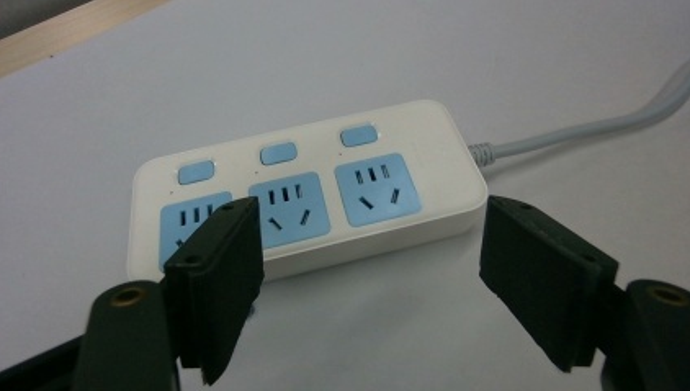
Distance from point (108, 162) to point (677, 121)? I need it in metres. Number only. 0.35
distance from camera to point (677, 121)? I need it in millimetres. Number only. 216
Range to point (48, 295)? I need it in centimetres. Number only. 18
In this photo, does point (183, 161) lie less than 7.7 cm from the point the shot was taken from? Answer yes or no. no
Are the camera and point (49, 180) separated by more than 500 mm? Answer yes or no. no
